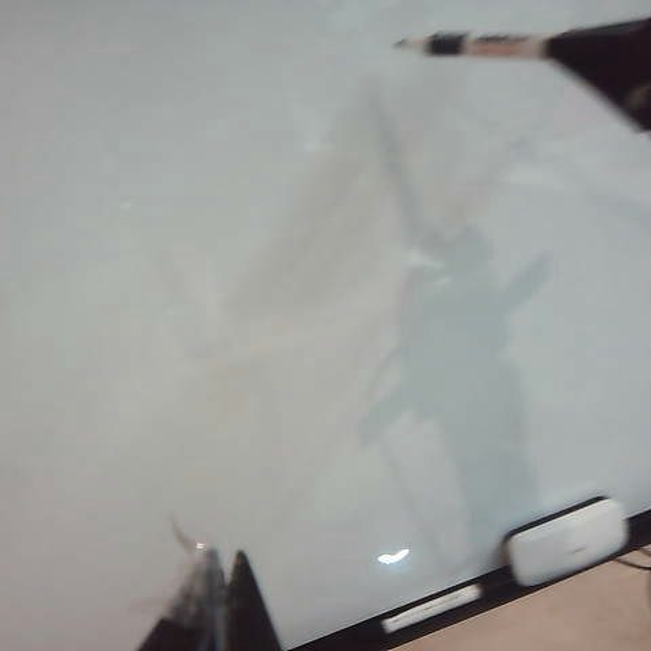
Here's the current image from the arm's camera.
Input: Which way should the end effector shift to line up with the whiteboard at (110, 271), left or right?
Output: Left.
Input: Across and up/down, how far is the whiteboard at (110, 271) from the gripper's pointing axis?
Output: Move the gripper 136 mm to the left and 126 mm down.
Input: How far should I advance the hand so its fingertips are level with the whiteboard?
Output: Estimated 398 mm.
